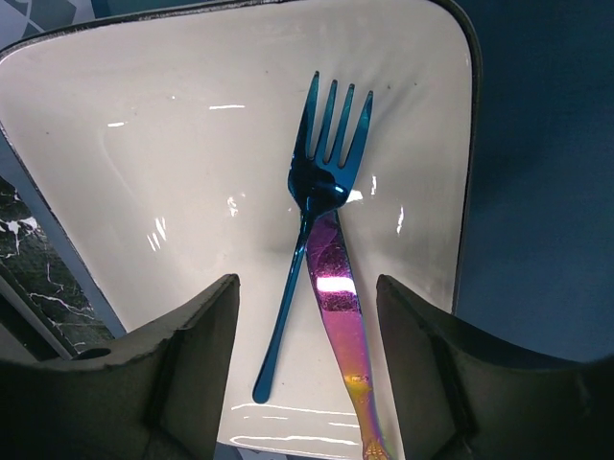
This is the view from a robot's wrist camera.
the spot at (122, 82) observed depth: 5 in
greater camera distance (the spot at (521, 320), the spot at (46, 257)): the spot at (46, 257)
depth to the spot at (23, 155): 5 in
